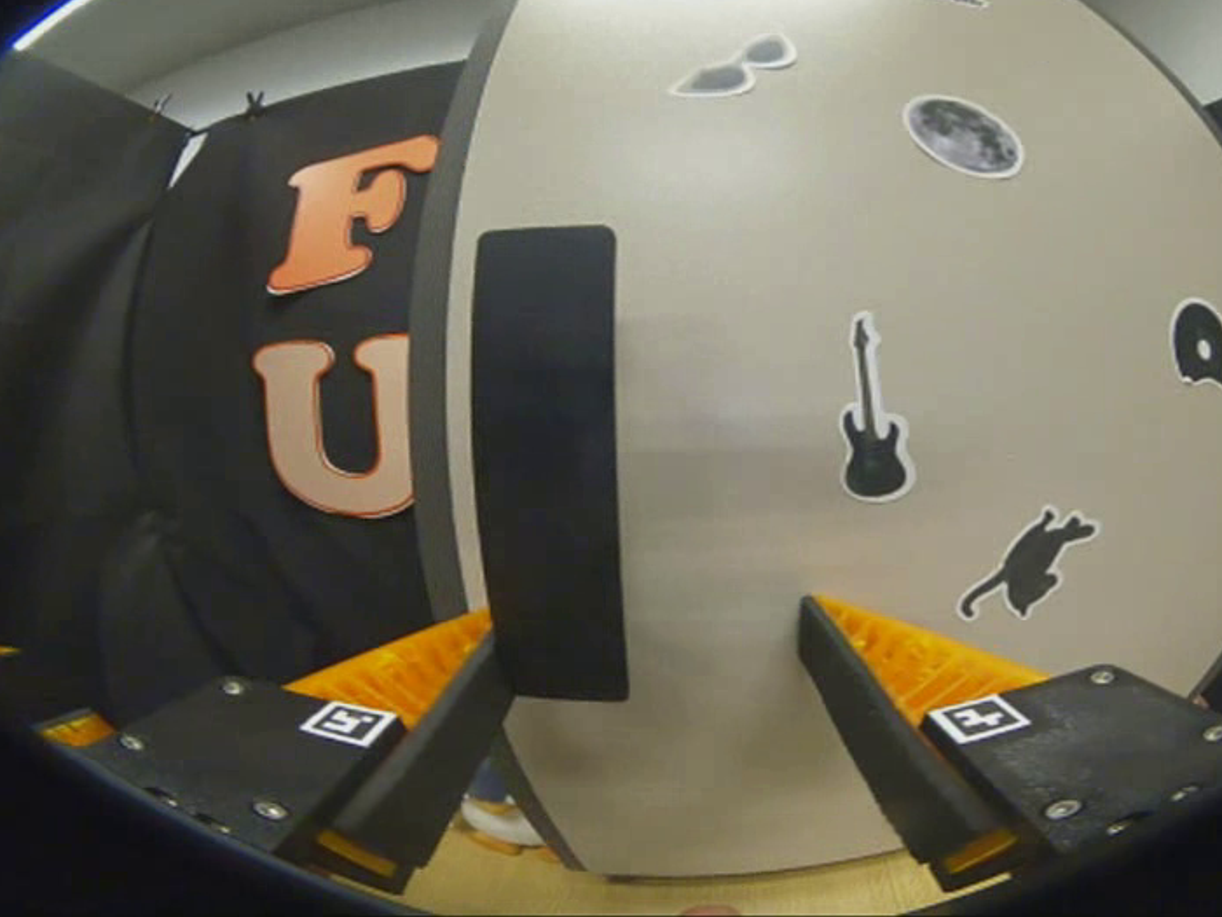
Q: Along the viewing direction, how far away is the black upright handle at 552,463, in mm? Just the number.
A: 116
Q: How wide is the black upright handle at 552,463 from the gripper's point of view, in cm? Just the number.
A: 3.3
